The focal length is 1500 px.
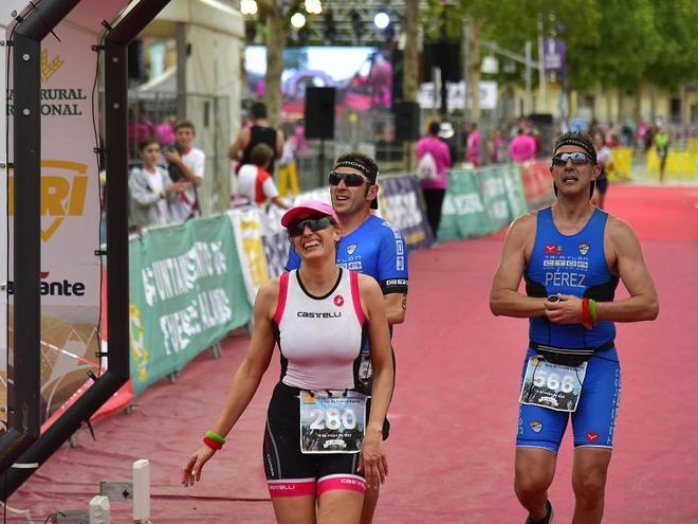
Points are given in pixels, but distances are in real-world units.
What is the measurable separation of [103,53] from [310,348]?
367 cm

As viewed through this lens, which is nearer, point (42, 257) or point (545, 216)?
point (545, 216)

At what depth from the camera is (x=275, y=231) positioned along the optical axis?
1605 centimetres

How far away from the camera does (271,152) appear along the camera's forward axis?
17209 millimetres

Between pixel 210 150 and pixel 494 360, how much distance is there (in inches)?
440

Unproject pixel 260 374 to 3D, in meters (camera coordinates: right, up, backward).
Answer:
(-0.36, -0.45, -6.03)

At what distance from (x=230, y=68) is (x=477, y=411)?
54.4ft

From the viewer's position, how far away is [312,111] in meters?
23.9

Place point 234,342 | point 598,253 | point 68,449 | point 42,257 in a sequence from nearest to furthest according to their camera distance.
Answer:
point 598,253 < point 42,257 < point 68,449 < point 234,342

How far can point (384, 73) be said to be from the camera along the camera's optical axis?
48.9 metres

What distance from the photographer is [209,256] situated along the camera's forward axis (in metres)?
13.7

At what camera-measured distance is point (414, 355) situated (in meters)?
14.1

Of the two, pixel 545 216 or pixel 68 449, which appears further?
pixel 68 449

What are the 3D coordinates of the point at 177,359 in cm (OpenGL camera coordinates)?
(-144, -82, -1256)

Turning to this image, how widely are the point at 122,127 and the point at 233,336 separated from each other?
7.18m

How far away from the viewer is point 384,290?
678 centimetres

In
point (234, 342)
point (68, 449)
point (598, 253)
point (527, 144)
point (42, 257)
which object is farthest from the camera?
point (527, 144)

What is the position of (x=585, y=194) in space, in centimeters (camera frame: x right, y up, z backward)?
(107, 31, -681)

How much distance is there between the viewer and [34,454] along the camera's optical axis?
8051 mm

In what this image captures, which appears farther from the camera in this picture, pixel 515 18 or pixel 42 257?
pixel 515 18

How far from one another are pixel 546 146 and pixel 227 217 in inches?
1719

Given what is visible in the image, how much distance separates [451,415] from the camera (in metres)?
11.2

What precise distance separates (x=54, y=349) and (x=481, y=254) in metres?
16.6
